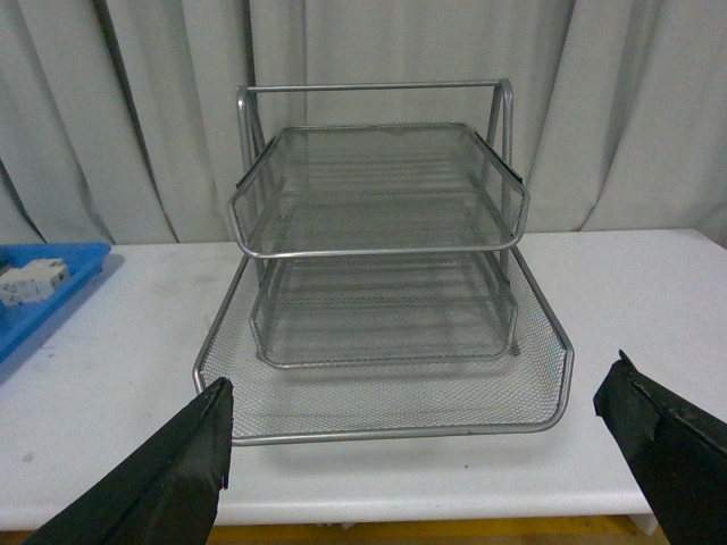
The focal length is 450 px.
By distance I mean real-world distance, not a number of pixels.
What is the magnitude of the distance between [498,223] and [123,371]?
1.381 feet

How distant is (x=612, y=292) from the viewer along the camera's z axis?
1.905 ft

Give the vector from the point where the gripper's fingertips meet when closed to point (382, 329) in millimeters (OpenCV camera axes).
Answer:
(13, 36, 414)

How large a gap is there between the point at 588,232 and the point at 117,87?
72.5cm

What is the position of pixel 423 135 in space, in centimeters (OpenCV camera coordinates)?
(8.4, -20.1, 63.8)

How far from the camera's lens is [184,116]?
61.8 centimetres

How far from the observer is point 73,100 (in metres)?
0.594

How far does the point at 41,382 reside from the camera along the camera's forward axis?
47.0cm

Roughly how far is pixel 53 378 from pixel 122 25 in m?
0.426

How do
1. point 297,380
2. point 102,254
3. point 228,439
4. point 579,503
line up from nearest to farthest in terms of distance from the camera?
1. point 228,439
2. point 579,503
3. point 297,380
4. point 102,254

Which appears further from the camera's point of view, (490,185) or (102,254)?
(102,254)

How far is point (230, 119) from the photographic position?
0.609m

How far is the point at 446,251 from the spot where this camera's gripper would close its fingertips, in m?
0.275

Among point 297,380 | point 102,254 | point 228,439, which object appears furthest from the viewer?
point 102,254

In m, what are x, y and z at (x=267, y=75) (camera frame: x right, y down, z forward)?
(-0.126, -0.266, 0.591)

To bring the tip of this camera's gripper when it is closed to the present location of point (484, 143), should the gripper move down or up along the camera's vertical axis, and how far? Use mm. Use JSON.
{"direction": "up", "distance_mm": 183}

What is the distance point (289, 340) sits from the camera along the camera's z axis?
0.502 meters

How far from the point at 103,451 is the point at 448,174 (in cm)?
53.9

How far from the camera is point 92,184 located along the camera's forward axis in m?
0.668

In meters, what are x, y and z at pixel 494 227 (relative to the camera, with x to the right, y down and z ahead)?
(0.129, -0.050, 0.447)

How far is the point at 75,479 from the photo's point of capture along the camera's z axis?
0.372 metres

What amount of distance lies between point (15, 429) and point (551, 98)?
722mm

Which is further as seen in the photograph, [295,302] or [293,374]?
[295,302]

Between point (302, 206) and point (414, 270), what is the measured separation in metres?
0.181

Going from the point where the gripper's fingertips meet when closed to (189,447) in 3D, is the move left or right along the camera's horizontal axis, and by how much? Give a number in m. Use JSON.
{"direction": "left", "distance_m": 0.038}

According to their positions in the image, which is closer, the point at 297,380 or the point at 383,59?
the point at 297,380

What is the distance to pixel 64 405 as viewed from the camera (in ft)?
1.449
